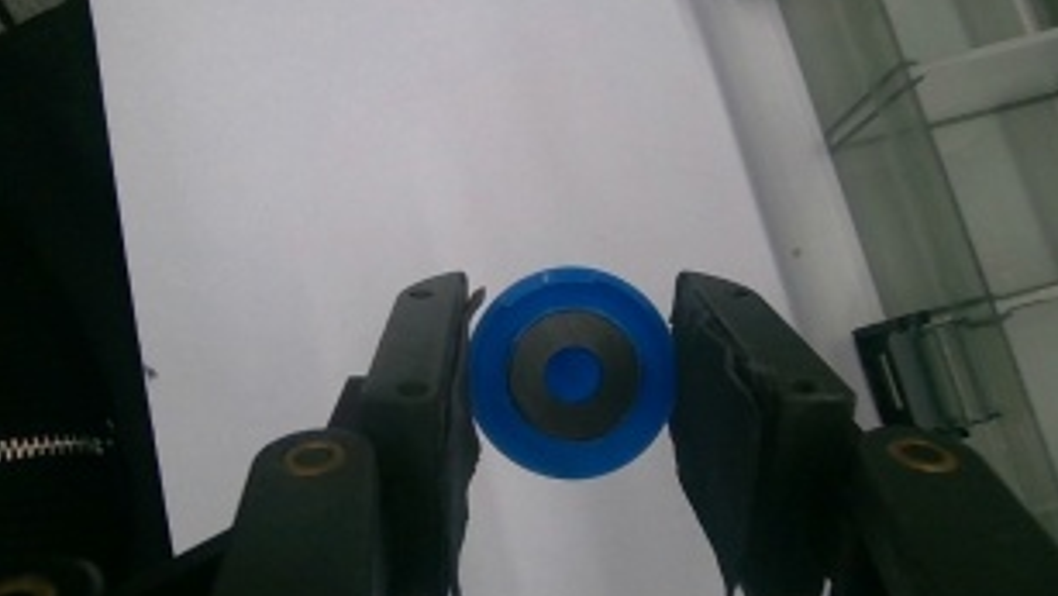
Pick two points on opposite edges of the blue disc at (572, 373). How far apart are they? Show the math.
True size ≈ 2.5 cm
Edges: (572, 270), (572, 477)
Apparent size = 477 - 270 = 207 px
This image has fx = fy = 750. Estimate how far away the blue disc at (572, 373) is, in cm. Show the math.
Distance = focal length · true size / apparent size = 750 · 2.5 / 207 = 9.1 cm
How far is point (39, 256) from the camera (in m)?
0.235
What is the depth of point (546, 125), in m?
0.189
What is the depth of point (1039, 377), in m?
0.178
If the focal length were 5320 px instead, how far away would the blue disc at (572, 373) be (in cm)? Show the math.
Distance = focal length · true size / apparent size = 5320 · 2.5 / 207 = 64.3 cm
